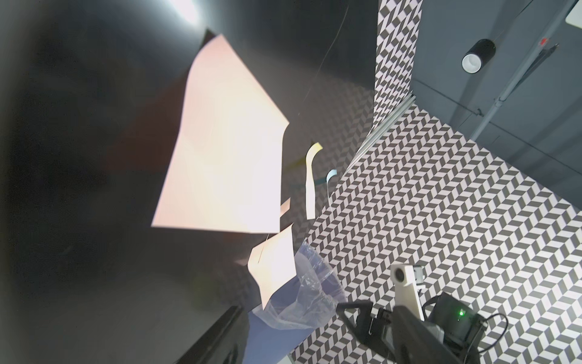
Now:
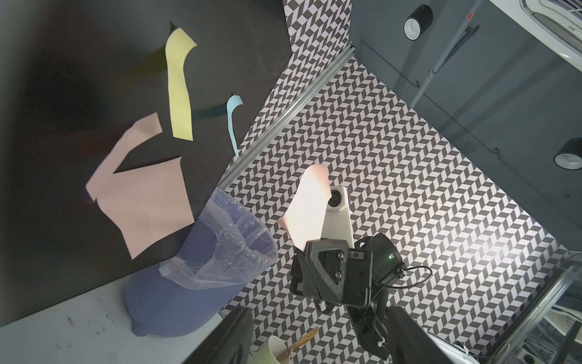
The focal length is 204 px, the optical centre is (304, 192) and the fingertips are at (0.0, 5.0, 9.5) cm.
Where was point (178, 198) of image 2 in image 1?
[289, 257]
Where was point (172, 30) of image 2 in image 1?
[312, 144]
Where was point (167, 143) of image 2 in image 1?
[287, 215]
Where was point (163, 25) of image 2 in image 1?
[305, 141]
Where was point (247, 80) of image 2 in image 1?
[341, 155]
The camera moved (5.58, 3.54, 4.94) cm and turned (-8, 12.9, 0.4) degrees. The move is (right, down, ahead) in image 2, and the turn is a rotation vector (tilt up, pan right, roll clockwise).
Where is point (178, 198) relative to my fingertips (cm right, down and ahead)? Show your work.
In image 1: (289, 257)
Lens distortion: small
With the camera's turn undone = (289, 257) rotated by (8, -12.9, -0.4) degrees = (243, 229)
Parallax in x = 243 - 178 = 65 px
Pixels from centre = 243 - 304 = -61 px
Depth = (focal length × move right - pixels from centre × move ahead) / parallax = (204 × 5.58 - (-61) × 4.94) / 65 = (1138.32 - (-301.34)) / 65 = 1439.66 / 65 = 22.1 cm
Right of the camera ≈ -13.8 cm
Down from the camera ≈ 0.6 cm
Offset = (right, down, depth) - fingertips = (-13.8, 0.6, 22.1) - (0.0, 5.0, 9.5) = (-13.8, -4.4, 12.6) cm
Would the fingertips close on that exact spot? no
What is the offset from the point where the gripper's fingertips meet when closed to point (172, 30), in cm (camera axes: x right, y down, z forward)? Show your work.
In image 1: (312, 144)
Lens distortion: small
With the camera's turn undone = (312, 144) rotated by (8, -12.9, -0.4) degrees = (264, 112)
Parallax in x = 264 - 172 = 92 px
Pixels from centre = 264 - 304 = -40 px
Depth = (focal length × move right - pixels from centre × move ahead) / parallax = (204 × 5.58 - (-40) × 4.94) / 92 = (1138.32 - (-197.6)) / 92 = 1335.92 / 92 = 14.5 cm
Right of the camera ≈ -9.4 cm
Down from the camera ≈ -10.8 cm
Offset = (right, down, depth) - fingertips = (-9.4, -10.8, 14.5) - (0.0, 5.0, 9.5) = (-9.4, -15.8, 5.0) cm
Would the fingertips close on that exact spot? no
